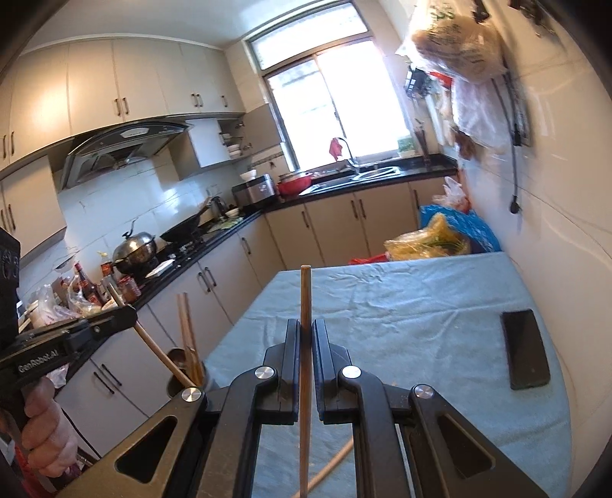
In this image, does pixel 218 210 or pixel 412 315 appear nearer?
pixel 412 315

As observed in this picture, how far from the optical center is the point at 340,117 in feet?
5.721

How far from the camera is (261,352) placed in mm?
460

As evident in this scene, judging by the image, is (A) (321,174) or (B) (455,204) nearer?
(B) (455,204)

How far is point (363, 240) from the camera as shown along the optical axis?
5.232 ft

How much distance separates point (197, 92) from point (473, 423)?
2197mm

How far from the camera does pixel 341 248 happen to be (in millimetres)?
1698

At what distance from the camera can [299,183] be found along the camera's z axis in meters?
1.841

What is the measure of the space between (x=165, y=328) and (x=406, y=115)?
7.228ft

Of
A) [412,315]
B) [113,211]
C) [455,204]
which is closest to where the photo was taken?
[412,315]

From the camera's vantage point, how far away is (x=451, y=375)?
0.272m

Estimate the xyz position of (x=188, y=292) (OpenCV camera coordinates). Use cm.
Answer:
(-59.0, 14.6, 111.8)

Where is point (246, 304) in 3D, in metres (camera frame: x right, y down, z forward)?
(-0.367, 0.268, 1.523)

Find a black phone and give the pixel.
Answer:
[526,348]

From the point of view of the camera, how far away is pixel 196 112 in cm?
135.8

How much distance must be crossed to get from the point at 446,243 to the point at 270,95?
6.673ft

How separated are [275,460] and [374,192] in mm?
1453

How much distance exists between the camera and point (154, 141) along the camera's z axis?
1.133m
